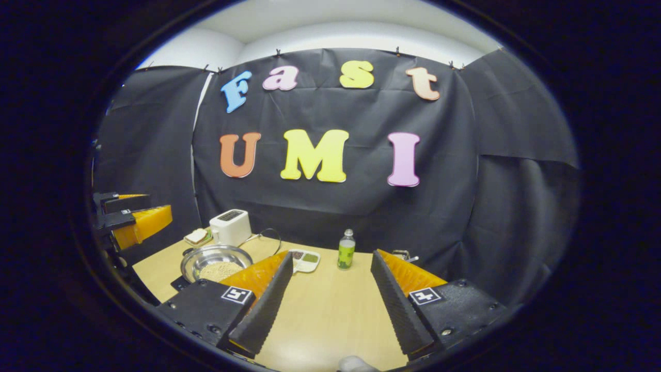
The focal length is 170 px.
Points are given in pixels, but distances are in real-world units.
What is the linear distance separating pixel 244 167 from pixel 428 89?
1.213 meters

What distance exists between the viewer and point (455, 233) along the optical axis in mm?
760

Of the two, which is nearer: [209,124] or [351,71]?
[351,71]

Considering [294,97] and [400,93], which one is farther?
[294,97]

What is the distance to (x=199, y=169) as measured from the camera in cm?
90.8

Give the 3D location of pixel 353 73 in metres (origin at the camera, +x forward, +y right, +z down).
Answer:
(0.734, 0.124, -0.774)

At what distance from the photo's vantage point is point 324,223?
874mm

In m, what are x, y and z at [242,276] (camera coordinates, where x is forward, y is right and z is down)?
(0.089, -0.063, 0.068)

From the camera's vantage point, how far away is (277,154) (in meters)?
0.857

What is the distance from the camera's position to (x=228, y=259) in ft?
1.667

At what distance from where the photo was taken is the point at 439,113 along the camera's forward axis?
0.673 m

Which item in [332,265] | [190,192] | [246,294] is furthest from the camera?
[190,192]

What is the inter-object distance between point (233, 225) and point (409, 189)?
2.910 feet

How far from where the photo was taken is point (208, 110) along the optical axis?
83.6 centimetres

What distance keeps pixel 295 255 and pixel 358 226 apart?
37.1 centimetres

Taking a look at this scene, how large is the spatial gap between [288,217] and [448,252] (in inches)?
40.34

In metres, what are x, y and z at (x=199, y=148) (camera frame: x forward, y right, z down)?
(0.893, -0.983, -0.355)

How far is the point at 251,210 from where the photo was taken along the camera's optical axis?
911 millimetres

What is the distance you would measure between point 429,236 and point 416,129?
675 mm

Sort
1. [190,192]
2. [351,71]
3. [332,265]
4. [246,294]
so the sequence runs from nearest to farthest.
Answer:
1. [246,294]
2. [332,265]
3. [351,71]
4. [190,192]

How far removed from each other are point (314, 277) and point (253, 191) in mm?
632

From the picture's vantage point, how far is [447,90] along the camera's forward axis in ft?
2.071
